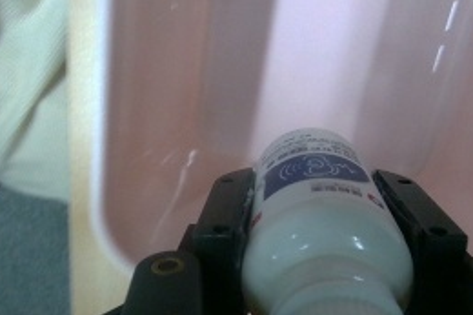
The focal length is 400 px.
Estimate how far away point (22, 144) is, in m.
0.28
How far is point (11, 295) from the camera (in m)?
1.01
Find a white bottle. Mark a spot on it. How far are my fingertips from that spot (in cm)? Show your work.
Where the fingertips would meet: pixel (303, 208), depth: about 11.2 cm
White bottle: pixel (328, 263), depth: about 6.8 cm
Forward = object depth - fingertip depth = 6.8 - 11.2 = -4.4 cm
Right of the fingertips: about 0.1 cm
Down from the fingertips: about 0.7 cm
Straight-line distance = sqrt(forward^2 + right^2 + down^2) = sqrt((-4.4)^2 + 0.1^2 + 0.7^2) = 4.5 cm
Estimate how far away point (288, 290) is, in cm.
6.6
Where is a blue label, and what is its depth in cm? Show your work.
Location: (311, 166)
Edge pixels: (267, 179), (357, 164)
Size in the image = sqrt((357 - 267)^2 + (179 - 164)^2) = 91 px
Physical size: about 2.1 cm
Depth = focal length * physical size / size in the image = 400 * 2.1 / 91 = 9.2 cm
